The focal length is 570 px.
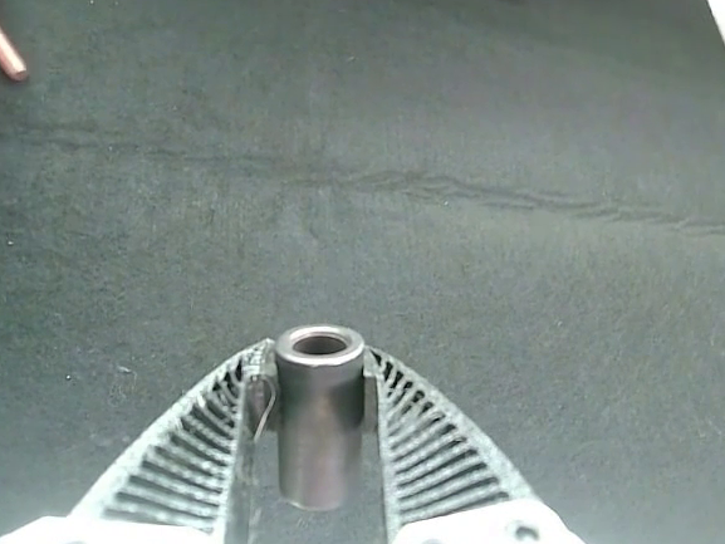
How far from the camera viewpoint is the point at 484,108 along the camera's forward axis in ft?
1.301

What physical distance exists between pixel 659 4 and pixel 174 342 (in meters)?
0.539

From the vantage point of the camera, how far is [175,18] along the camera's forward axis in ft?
1.066

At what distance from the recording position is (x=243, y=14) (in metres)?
0.345

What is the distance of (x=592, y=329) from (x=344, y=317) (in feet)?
0.533

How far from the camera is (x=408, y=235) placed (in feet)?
1.089

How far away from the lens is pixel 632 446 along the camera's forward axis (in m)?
0.334

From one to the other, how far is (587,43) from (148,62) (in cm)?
34.9

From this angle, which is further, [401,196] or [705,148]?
[705,148]

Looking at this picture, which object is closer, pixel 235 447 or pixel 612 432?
pixel 235 447

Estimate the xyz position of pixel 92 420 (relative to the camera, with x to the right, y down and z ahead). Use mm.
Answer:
(-111, 61, 233)

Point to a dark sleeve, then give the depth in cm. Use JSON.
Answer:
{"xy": [318, 432], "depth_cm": 12.5}

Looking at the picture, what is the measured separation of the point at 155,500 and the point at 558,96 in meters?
0.423

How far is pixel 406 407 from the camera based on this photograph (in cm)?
11.2

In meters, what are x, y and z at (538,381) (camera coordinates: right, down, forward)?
(0.099, 0.062, 0.326)

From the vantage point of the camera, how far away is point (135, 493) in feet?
0.286

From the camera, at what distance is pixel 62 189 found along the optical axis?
264mm

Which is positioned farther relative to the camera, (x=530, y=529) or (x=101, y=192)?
(x=101, y=192)
